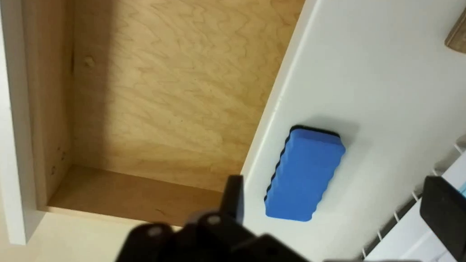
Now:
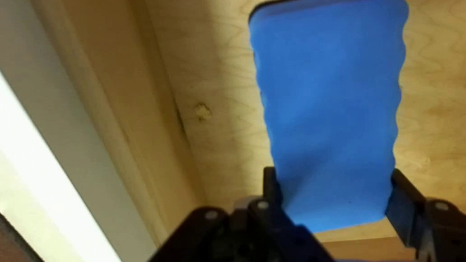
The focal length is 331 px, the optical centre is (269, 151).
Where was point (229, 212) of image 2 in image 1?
[87, 135]
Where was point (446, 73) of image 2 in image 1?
[236, 93]
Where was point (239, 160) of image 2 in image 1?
[104, 100]
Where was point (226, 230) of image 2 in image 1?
on the gripper
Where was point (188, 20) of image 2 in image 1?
[98, 7]
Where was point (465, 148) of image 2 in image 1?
[243, 141]
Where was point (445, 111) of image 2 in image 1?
[233, 114]
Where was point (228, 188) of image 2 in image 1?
[91, 117]
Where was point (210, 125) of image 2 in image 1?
[92, 71]
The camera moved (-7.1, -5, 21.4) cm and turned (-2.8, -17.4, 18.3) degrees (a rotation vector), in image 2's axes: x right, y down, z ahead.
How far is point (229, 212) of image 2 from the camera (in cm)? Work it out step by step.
Match in image 1: (87, 135)
Lens distortion: small
With the camera's turn undone = (87, 135) rotated by (2.8, 17.4, -18.3) degrees = (202, 158)
Parallax in y = 158 - 212 = -54 px
Pixels from centre = 158 - 151 = 7 px
Depth = (focal length * move down - pixels from centre * move ahead) / parallax = (331 * (-5) - 7 * 21.4) / (-54) = (-1655 - 149.8) / (-54) = -1804.8 / (-54) = 33.4 cm
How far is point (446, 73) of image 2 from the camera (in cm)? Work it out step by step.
Match in image 1: (236, 93)
Lens distortion: small
With the camera's turn undone = (236, 93) rotated by (2.8, 17.4, -18.3) degrees = (316, 73)
Parallax in x = 316 - 446 = -130 px
Pixels from centre = 316 - 269 = 47 px
Depth = (focal length * move right - pixels from centre * move ahead) / parallax = (331 * (-7.1) - 47 * 21.4) / (-130) = (-2350.1 - 1005.8) / (-130) = -3355.9 / (-130) = 25.8 cm
